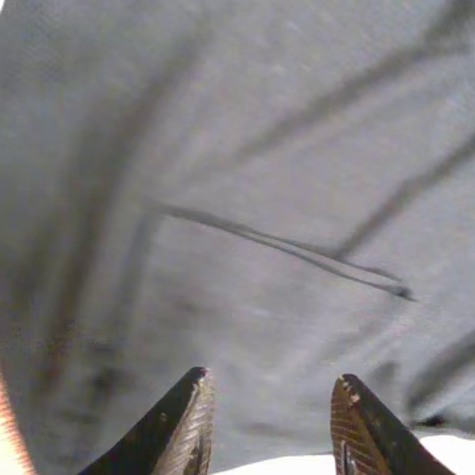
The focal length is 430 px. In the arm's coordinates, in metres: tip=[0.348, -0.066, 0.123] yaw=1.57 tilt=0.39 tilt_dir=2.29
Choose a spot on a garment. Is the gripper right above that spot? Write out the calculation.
Garment: at (288, 193)
Spot straight below the gripper: (197, 252)
Error right in the picture ≈ 0.048 m
Error up in the picture ≈ 0.029 m
Picture right, in the arm's axes = (cos(yaw), sin(yaw)) = (cos(1.57), sin(1.57)) = (0.001, 1.000)
Picture up, in the arm's axes = (-sin(yaw), cos(yaw)) = (-1.000, 0.001)
Move = error right * picture right + error up * picture up = 0.048 * (0.001, 1.000) + 0.029 * (-1.000, 0.001) = (-0.029, 0.048) m
New position = tip + move = (0.348, -0.066) + (-0.029, 0.048) = (0.319, -0.018) m
Distance to move = sqrt((-0.029)^2 + 0.048^2) = 0.056 m
Lined up (within 0.02 m)? 0.056 >= 0.02, so no
